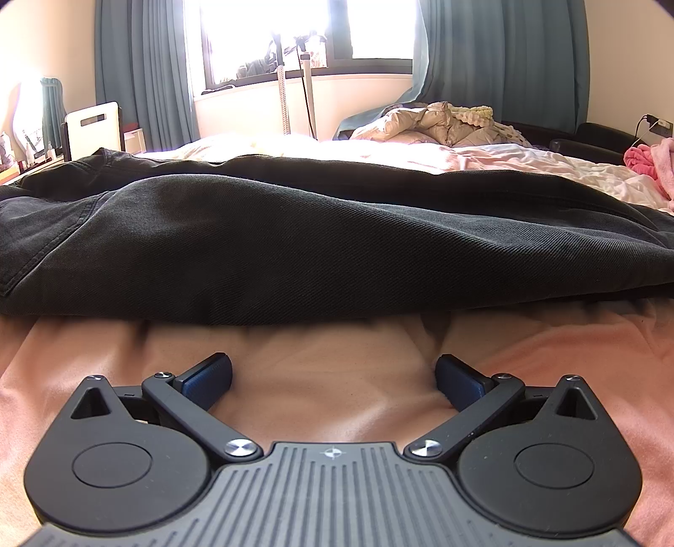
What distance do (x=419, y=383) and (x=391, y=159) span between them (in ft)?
1.345

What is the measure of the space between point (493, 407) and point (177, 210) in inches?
7.34

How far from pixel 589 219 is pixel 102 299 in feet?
1.336

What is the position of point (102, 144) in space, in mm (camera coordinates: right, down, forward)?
(-1003, -594, 993)

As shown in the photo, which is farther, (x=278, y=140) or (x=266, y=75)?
(x=266, y=75)

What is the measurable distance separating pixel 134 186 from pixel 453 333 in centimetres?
23.6

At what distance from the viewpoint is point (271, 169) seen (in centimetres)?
29.5

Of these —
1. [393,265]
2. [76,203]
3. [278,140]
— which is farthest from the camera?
[278,140]

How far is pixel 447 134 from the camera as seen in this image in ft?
3.646

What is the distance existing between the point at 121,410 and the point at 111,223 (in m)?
0.146

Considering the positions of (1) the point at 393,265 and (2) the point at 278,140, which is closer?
(1) the point at 393,265

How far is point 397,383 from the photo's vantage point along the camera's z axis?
0.130 m

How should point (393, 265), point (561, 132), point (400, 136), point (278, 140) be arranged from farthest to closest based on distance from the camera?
1. point (561, 132)
2. point (400, 136)
3. point (278, 140)
4. point (393, 265)

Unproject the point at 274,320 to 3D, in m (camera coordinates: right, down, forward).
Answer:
(-0.030, 0.019, 0.155)

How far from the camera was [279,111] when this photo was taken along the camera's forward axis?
151.6 centimetres

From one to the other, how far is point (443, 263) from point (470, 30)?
1796 mm

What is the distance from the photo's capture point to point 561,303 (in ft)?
0.511

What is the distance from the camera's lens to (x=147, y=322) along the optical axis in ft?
0.538

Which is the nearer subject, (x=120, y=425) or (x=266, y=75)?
(x=120, y=425)

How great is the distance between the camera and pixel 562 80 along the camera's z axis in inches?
48.61

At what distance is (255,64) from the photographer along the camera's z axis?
1.563 meters

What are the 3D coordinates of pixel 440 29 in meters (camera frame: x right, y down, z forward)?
(0.550, -1.299, 1.169)

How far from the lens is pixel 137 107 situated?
4.623 ft
